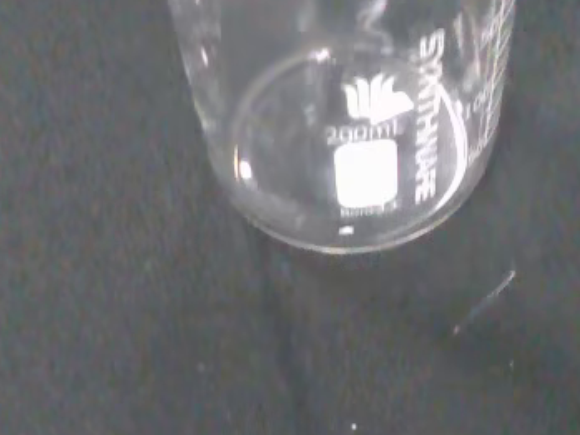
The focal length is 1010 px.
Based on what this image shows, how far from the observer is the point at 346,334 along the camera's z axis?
21.1 cm

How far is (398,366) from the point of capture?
20.6 cm

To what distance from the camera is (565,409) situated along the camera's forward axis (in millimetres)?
199

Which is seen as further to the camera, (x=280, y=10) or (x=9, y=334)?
(x=9, y=334)

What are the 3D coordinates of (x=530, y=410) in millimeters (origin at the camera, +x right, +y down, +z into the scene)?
(47, 38, 199)

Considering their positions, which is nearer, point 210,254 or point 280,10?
point 280,10

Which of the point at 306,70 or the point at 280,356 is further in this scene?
the point at 280,356

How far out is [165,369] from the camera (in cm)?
20.9

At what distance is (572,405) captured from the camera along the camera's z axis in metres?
0.20

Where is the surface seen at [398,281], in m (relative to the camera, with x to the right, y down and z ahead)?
(0.023, 0.014, 0.217)

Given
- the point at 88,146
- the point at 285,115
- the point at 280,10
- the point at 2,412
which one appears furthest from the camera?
the point at 88,146

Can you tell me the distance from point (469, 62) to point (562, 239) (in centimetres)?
5.5

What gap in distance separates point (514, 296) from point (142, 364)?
7.9cm

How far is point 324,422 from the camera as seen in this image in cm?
20.1

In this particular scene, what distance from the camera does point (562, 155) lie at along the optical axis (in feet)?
0.76

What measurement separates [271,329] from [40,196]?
0.216ft

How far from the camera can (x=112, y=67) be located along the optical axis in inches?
10.07

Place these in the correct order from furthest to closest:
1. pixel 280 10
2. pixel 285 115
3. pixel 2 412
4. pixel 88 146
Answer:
pixel 88 146 > pixel 2 412 > pixel 285 115 > pixel 280 10

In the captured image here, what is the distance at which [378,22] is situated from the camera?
16.5cm

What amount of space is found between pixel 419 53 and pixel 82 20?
0.12 metres

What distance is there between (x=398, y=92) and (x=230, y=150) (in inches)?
1.64

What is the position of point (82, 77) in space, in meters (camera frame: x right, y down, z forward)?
(-0.052, -0.035, 0.255)

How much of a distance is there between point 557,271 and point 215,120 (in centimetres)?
7.8
